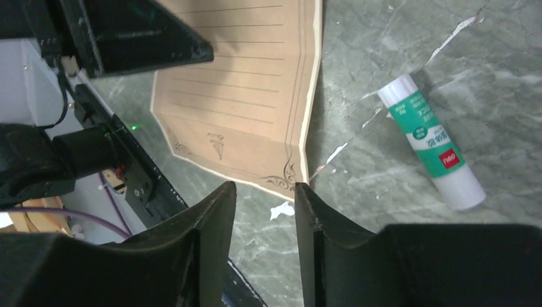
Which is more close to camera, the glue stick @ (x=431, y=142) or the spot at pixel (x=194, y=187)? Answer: glue stick @ (x=431, y=142)
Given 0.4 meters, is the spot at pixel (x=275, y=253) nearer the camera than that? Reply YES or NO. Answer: YES
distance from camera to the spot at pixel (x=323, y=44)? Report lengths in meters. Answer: 0.187
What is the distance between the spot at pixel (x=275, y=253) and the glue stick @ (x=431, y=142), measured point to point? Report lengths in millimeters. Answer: 192
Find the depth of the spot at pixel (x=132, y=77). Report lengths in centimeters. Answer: 33.4
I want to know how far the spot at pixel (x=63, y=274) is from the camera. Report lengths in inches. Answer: 1.3
